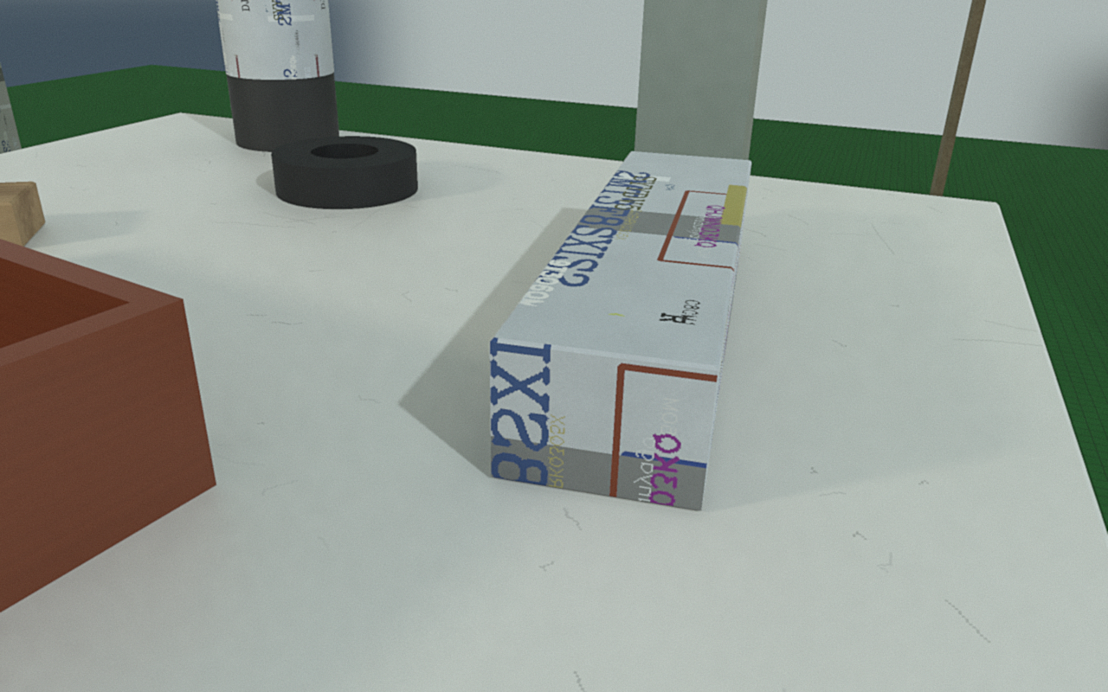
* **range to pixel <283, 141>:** 19.0 inches
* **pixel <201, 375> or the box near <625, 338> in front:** The box near <625, 338>
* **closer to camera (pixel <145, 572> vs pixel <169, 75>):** Pixel <145, 572>
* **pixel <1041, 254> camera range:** 104.5 inches
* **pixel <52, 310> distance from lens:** 7.5 inches
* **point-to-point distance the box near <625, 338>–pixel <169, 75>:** 239.6 inches
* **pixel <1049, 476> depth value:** 8.1 inches
